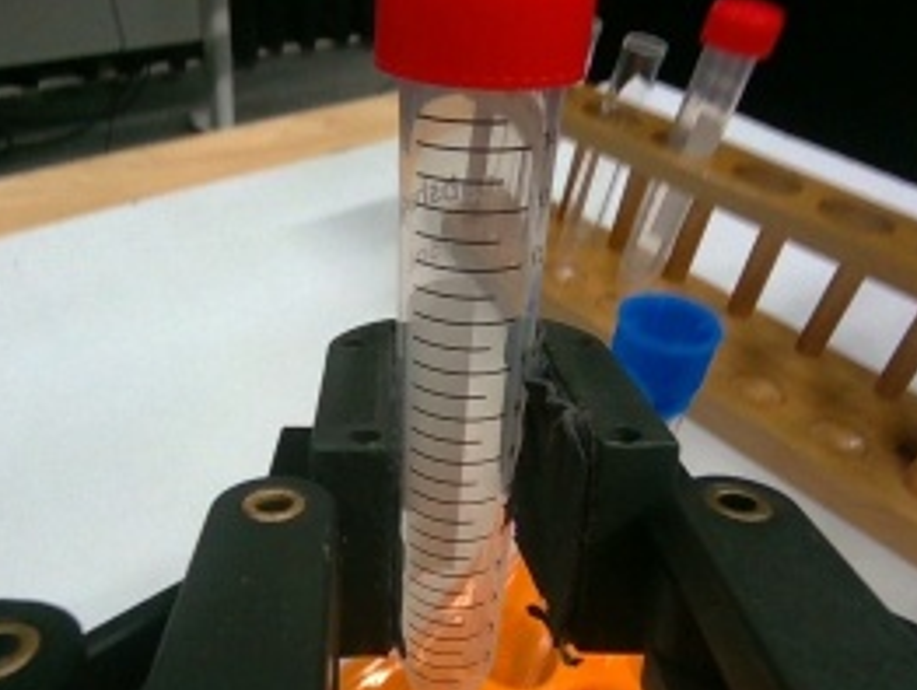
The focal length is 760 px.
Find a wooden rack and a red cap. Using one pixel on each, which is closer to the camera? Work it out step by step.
Wooden rack: at (901, 460), depth ~ 24.8 cm
Red cap: at (747, 19), depth ~ 22.0 cm
Depths: 22.0 < 24.8
Closer: red cap
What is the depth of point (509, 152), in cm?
6.6
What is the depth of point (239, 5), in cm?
216.5
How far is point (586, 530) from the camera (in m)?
0.07
